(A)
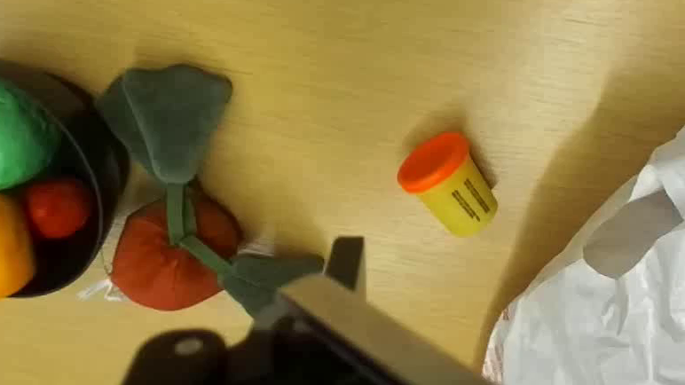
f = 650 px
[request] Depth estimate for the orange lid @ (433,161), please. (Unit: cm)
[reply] The depth of the orange lid @ (433,161) is 40.5 centimetres.
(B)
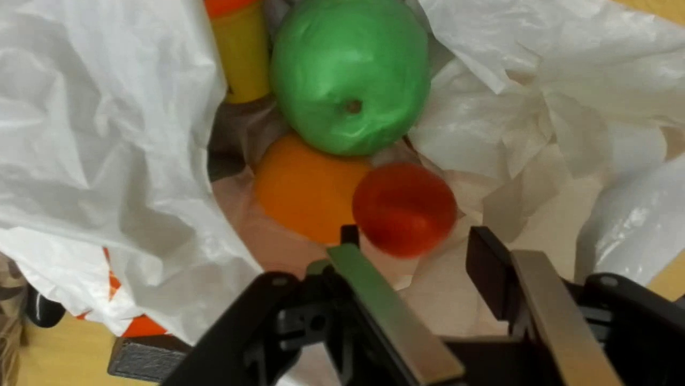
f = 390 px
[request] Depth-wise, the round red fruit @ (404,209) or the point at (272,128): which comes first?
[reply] When the round red fruit @ (404,209) and the point at (272,128) are compared by distance to the camera, the closer is the round red fruit @ (404,209).
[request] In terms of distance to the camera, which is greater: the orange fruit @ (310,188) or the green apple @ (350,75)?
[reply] Out of the orange fruit @ (310,188) and the green apple @ (350,75), the one further from the camera is the orange fruit.
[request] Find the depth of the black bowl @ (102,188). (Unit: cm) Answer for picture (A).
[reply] The distance between the camera and the black bowl @ (102,188) comes out to 44.8 centimetres.
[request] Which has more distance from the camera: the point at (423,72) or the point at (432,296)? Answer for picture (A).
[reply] Of the point at (432,296) and the point at (423,72), the one with the larger depth is the point at (432,296).
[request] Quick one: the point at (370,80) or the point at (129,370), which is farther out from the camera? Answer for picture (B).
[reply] Of the point at (129,370) and the point at (370,80), the one sitting further away is the point at (129,370).
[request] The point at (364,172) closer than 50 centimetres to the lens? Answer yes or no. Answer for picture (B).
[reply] yes
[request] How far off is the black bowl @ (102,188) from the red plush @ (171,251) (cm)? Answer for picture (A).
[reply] The black bowl @ (102,188) lies at a distance from the red plush @ (171,251) of about 6.1 centimetres.
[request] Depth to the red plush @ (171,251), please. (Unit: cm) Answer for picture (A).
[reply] Along the camera's viewing axis, the red plush @ (171,251) is 44.4 centimetres out.
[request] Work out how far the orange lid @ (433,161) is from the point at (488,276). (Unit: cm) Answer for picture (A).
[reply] Going straight from the orange lid @ (433,161) to the point at (488,276) covers 11.5 centimetres.
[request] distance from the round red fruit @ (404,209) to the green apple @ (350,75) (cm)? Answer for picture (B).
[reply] From the round red fruit @ (404,209) to the green apple @ (350,75) it is 6.0 centimetres.
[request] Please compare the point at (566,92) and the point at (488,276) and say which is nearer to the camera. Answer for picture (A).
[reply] For the point at (566,92) versus the point at (488,276), closer to the camera is the point at (566,92).
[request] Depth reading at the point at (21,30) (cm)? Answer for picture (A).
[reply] Along the camera's viewing axis, the point at (21,30) is 46.3 centimetres out.
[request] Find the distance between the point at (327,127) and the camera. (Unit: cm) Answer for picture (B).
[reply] The estimated depth of the point at (327,127) from the camera is 18.5 centimetres.
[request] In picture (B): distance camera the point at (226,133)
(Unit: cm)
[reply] The distance from the camera to the point at (226,133) is 23.8 centimetres.
